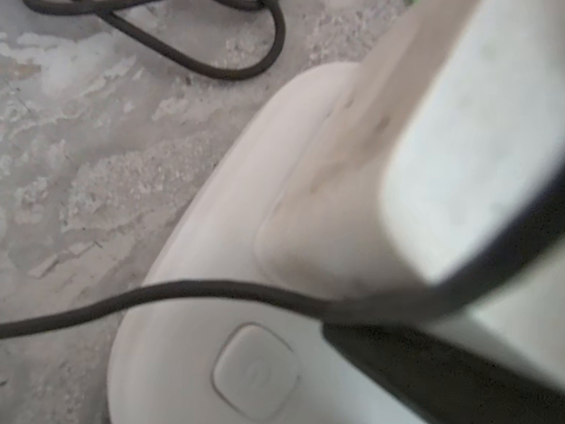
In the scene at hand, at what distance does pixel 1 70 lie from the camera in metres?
0.11

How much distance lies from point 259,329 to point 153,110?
63mm

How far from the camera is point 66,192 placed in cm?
11.6

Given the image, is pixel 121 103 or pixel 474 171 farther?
pixel 121 103

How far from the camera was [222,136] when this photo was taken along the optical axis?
0.13 m

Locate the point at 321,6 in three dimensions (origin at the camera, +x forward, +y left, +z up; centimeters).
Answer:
(14.8, -1.0, 5.5)

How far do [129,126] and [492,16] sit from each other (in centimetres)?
9.5

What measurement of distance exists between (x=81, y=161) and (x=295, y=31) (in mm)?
70

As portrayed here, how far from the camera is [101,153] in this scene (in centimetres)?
12.0

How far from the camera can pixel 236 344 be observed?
0.309ft

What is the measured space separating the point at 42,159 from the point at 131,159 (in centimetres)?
2.2

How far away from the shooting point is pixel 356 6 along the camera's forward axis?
0.500ft

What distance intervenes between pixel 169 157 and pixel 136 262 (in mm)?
27

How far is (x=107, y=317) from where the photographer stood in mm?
115

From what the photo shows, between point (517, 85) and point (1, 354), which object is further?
point (1, 354)

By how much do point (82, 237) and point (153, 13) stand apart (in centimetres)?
5.9

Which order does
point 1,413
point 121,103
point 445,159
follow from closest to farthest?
point 445,159 < point 1,413 < point 121,103

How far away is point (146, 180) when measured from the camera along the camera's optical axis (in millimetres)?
123

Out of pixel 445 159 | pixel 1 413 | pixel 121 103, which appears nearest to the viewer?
pixel 445 159

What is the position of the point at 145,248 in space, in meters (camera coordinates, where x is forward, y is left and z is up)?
(0.120, 0.035, -0.009)

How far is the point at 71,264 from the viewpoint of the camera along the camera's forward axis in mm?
114

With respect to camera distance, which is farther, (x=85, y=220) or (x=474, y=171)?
(x=85, y=220)

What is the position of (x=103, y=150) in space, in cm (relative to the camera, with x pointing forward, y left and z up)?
(12.0, 4.6, 1.4)
